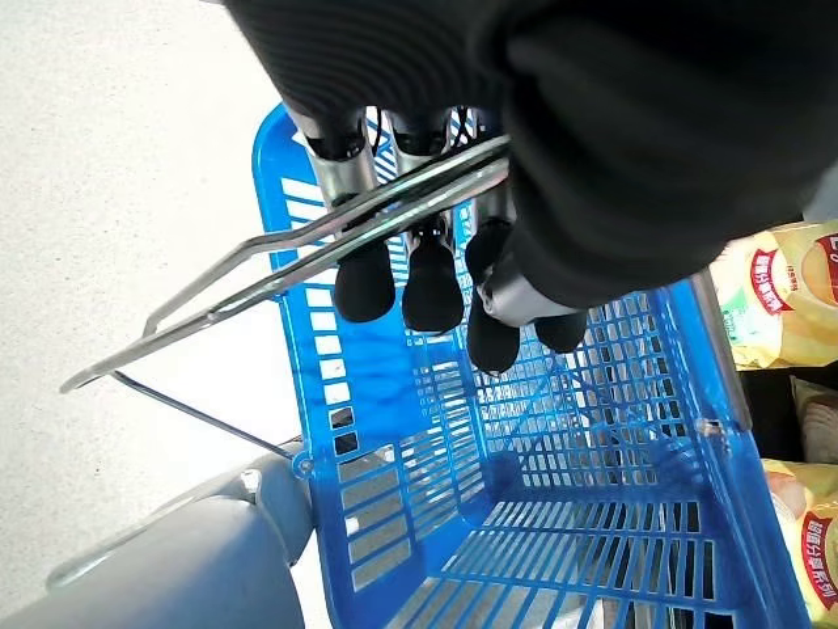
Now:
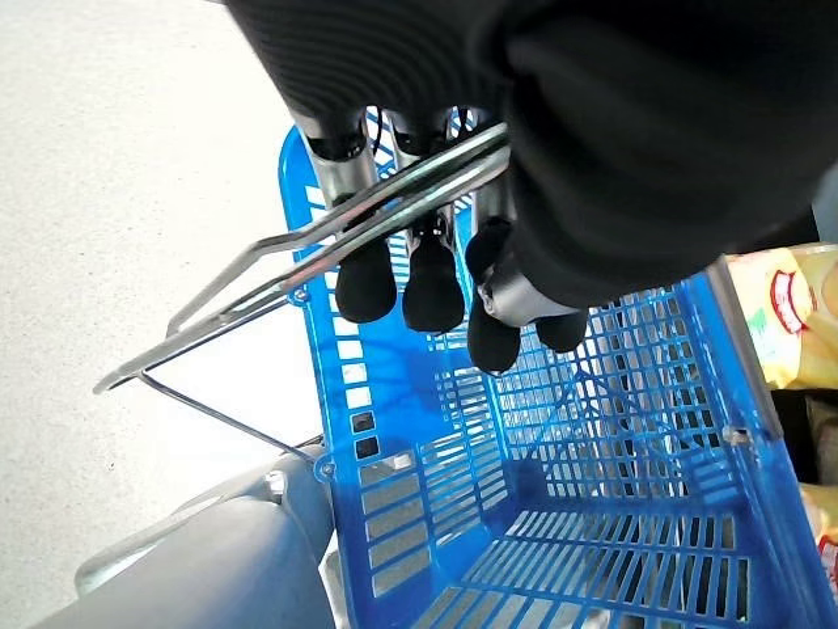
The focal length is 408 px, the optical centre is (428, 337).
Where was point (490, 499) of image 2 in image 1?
[467, 491]
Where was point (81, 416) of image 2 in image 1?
[64, 422]
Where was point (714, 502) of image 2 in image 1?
[681, 488]
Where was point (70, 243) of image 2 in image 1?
[45, 248]
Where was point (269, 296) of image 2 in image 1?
moved
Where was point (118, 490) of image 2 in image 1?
[105, 495]
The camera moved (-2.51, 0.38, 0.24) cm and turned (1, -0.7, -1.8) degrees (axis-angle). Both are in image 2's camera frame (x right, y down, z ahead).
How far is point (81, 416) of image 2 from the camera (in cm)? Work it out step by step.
Match in image 1: (64, 422)
Lens distortion: small
Corrected for the turn = (64, 422) rotated by (-1, 0.7, 1.8) degrees = (69, 417)
Parallax in x = 69 - 81 = -12 px
Pixels from centre = 69 - 428 = -359 px
Depth = (focal length * move right - pixels from centre * move ahead) / parallax = (408 * (-2.51) - (-359) * 0.24) / (-12) = (-1024.08 - (-86.16)) / (-12) = -937.92 / (-12) = 78.2 cm
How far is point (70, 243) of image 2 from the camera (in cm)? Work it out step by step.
Match in image 1: (45, 248)
Lens distortion: small
Corrected for the turn = (45, 248) rotated by (-1, 0.7, 1.8) degrees = (59, 245)
Parallax in x = 59 - 70 = -11 px
Pixels from centre = 59 - 428 = -369 px
Depth = (focal length * move right - pixels from centre * move ahead) / parallax = (408 * (-2.51) - (-369) * 0.24) / (-11) = (-1024.08 - (-88.56)) / (-11) = -935.52 / (-11) = 85.0 cm
